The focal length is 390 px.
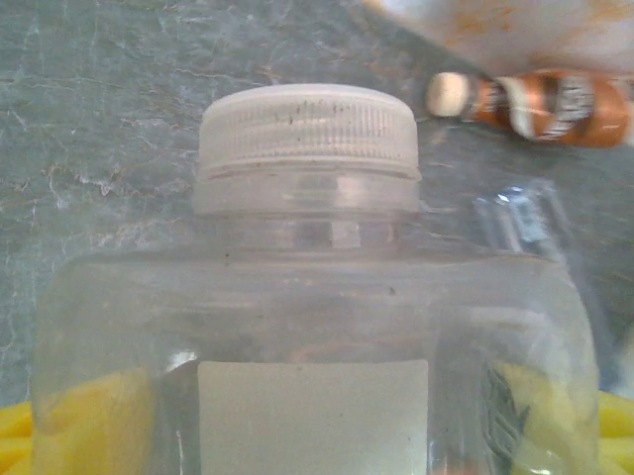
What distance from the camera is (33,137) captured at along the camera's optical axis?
9.19 inches

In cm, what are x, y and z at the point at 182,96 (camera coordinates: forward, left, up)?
(26.3, 8.8, 9.7)

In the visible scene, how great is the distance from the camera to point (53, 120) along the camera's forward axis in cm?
23.8

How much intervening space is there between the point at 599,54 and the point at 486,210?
0.496ft

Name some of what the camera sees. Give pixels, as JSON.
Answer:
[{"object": "clear bottle", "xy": [317, 327]}]

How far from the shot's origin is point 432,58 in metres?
0.330

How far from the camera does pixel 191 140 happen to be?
0.260 m

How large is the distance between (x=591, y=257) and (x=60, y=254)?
0.416 metres

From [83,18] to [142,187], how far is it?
0.393 feet

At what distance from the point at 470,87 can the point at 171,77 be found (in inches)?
8.53

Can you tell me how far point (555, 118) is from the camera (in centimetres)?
29.5

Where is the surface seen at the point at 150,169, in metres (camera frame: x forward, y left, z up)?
(0.250, 0.104, 0.044)

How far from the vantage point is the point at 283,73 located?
0.288 metres

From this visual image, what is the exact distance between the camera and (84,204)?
9.28 inches

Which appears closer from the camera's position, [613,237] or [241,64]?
[241,64]

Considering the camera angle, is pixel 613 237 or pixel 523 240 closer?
pixel 523 240

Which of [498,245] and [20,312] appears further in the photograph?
[498,245]

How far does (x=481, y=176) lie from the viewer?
325mm
